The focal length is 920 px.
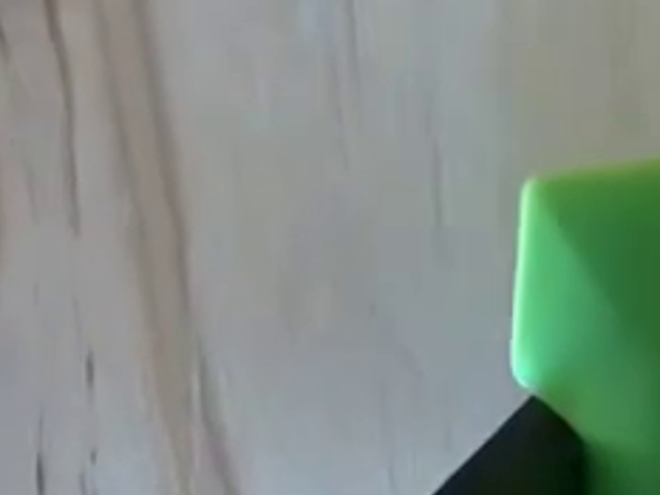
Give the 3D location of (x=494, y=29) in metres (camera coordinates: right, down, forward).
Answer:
(0.018, -0.023, 0.098)

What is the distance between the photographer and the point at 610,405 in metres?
0.088

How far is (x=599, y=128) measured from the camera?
97mm

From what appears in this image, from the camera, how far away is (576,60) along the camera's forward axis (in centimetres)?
9.7

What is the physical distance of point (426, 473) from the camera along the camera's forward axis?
11.7 cm

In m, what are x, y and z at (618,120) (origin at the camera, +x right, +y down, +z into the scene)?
(0.031, -0.014, 0.096)

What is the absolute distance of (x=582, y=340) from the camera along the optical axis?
0.088m

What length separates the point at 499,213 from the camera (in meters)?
0.103

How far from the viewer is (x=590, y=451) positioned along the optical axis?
0.295 feet

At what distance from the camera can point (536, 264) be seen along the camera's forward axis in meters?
0.089

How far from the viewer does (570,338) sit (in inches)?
3.50
